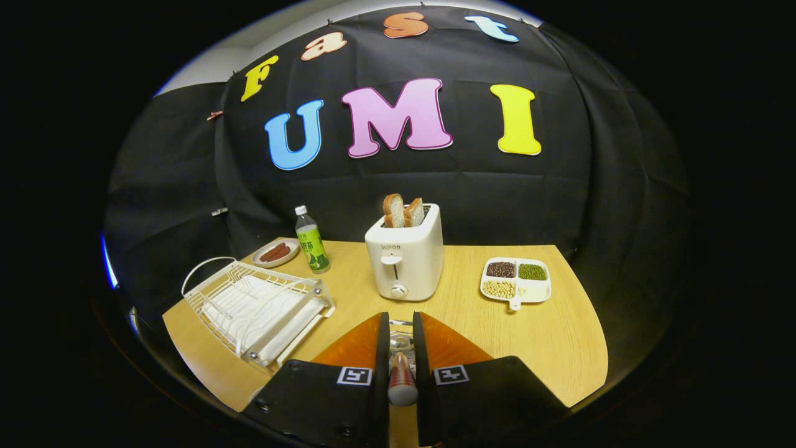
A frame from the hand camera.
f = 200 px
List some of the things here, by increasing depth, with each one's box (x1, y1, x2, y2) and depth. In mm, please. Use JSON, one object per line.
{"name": "white divided plate", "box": [480, 257, 552, 310], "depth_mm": 347}
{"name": "white toaster", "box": [365, 203, 443, 301], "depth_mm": 353}
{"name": "bread slice", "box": [384, 213, 411, 228], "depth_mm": 410}
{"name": "bread slice", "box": [404, 197, 425, 226], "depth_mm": 411}
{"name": "bread slice", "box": [382, 194, 404, 217], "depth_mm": 414}
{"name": "green plastic bottle", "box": [295, 205, 330, 274], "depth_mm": 487}
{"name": "yellow foam letter", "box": [490, 85, 541, 155], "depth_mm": 511}
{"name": "pink foam letter", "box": [341, 78, 453, 158], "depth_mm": 516}
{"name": "blue foam letter", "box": [264, 100, 323, 170], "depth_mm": 679}

